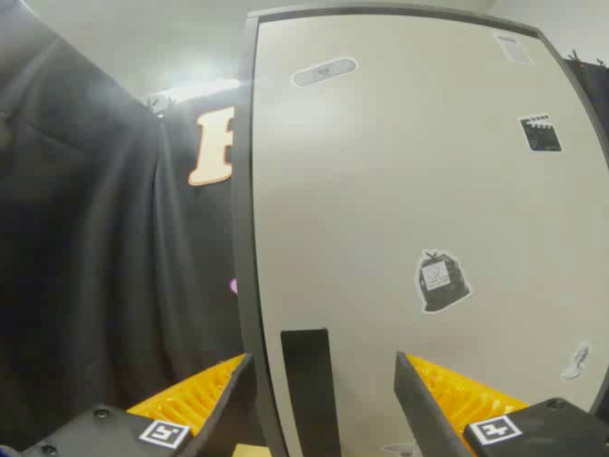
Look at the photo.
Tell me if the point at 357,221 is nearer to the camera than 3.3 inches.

no

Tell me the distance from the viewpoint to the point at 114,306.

approximately 27.7 inches

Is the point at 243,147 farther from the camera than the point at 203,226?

no

